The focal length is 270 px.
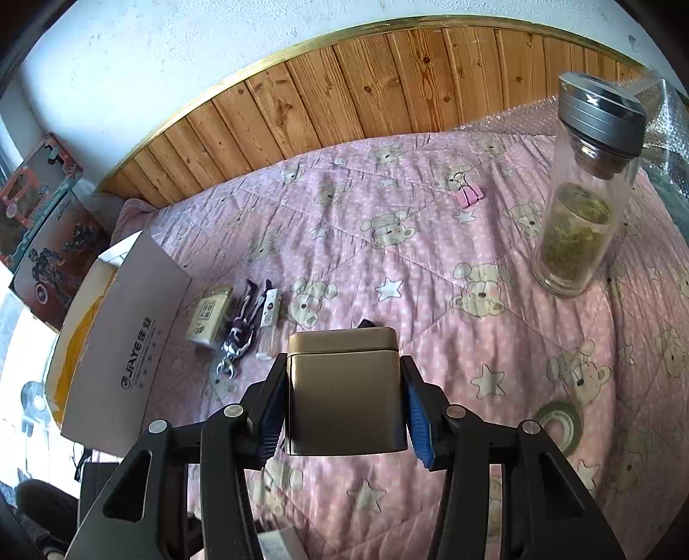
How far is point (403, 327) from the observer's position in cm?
22.6

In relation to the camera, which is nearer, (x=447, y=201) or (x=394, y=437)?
(x=394, y=437)

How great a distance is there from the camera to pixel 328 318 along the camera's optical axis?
25.7cm

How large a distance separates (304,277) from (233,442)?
242mm

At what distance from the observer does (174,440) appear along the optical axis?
62mm

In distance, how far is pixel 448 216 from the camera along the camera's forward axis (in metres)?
0.282

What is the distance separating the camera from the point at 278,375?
0.098 meters

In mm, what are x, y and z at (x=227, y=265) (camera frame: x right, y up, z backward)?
(-173, 39, -364)

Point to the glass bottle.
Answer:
[582, 215]

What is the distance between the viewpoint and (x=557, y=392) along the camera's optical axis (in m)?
0.145

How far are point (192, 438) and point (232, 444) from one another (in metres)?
0.017

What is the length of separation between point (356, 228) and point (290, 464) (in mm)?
266

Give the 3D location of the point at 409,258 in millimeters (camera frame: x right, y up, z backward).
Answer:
(67, 34, -267)

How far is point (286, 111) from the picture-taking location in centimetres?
41.9

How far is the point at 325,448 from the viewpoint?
8.6cm

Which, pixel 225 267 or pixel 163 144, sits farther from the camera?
pixel 163 144

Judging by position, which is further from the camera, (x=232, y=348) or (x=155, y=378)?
(x=155, y=378)

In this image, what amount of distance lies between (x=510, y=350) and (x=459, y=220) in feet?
0.519
